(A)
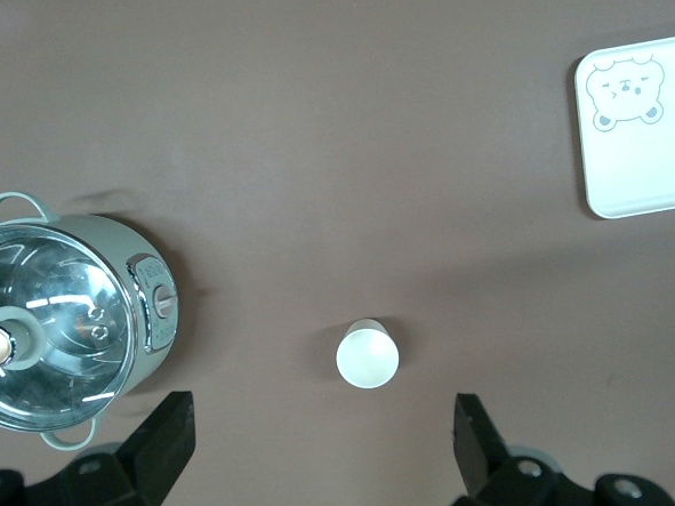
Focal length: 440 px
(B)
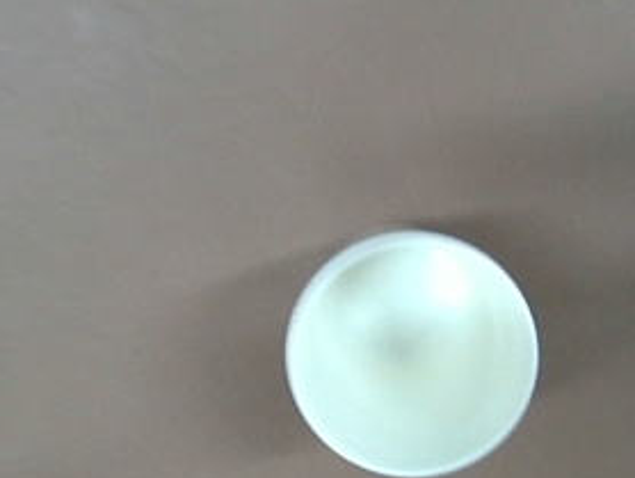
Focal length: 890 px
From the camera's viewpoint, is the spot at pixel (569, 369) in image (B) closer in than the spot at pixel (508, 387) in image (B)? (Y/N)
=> N.
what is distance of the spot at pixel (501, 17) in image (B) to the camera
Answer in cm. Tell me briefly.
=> Around 33.6 centimeters.
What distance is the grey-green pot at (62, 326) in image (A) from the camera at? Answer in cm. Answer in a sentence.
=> Its depth is about 55.1 centimeters.
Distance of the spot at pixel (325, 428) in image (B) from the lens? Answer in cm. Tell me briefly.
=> Looks like 26.9 centimeters.
